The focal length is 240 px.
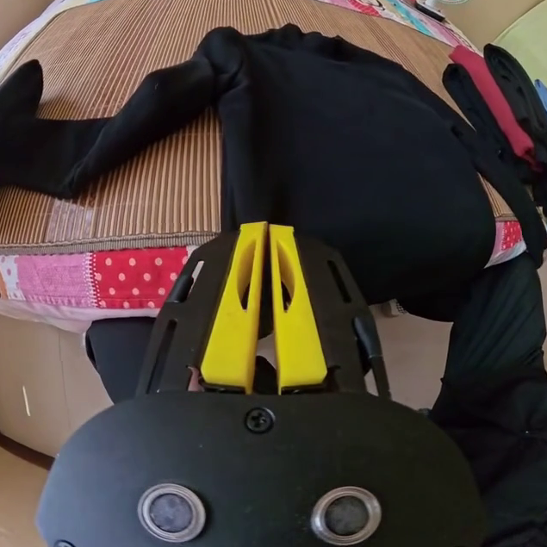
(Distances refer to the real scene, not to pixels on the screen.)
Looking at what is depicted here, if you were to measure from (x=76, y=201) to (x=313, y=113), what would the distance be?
13.53 inches

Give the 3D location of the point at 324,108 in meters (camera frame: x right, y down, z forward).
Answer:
(0.079, -0.244, 0.304)

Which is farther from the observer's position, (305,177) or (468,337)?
(468,337)

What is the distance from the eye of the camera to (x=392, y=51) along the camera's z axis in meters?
0.442

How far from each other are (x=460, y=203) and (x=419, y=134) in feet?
0.454

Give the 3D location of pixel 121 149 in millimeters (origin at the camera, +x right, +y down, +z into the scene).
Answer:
(-176, -135, 220)

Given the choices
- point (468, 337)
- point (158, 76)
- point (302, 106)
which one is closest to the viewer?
point (158, 76)

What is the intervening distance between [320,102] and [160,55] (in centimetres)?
31.2

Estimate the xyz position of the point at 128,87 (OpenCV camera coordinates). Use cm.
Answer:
(-23.9, -29.0, 27.2)

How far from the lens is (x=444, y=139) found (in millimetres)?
338

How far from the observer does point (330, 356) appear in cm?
7.2

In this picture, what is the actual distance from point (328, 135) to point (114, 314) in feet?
1.156

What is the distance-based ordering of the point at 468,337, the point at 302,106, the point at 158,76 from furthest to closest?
the point at 468,337
the point at 302,106
the point at 158,76

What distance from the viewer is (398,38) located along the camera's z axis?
480 mm

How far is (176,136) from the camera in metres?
0.261

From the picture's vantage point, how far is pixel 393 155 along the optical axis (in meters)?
0.307

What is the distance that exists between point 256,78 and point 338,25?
48.6 cm

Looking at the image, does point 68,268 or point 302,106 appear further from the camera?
point 302,106

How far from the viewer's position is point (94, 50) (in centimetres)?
27.6

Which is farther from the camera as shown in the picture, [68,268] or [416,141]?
[416,141]

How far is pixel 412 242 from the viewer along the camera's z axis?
0.982 feet

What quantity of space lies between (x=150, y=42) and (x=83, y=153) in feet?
1.049

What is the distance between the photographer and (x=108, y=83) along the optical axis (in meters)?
0.270
